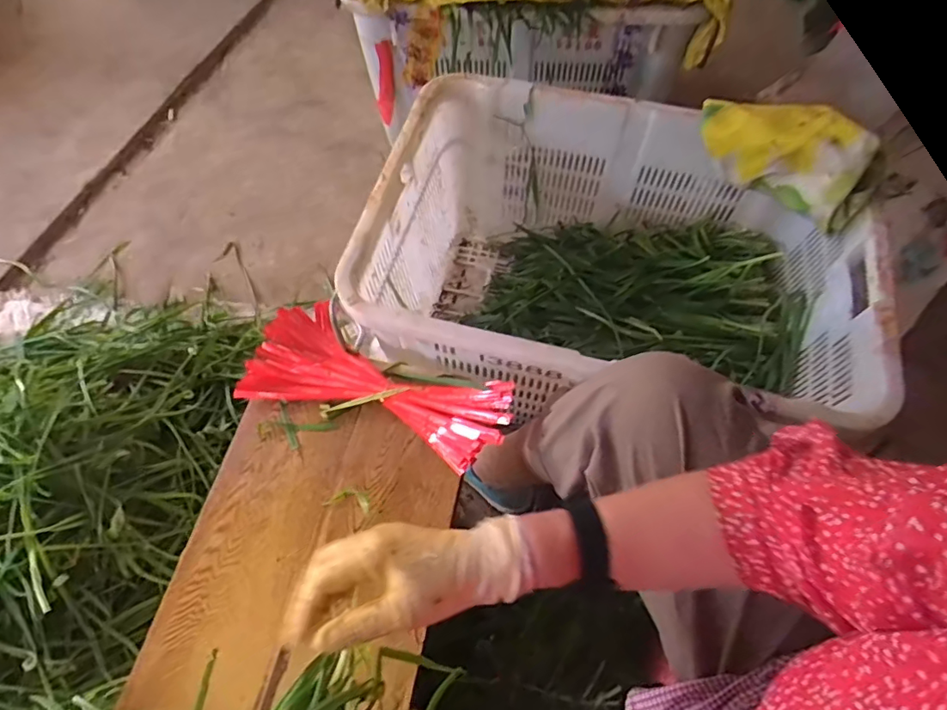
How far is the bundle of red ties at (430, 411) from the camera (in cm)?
71.0
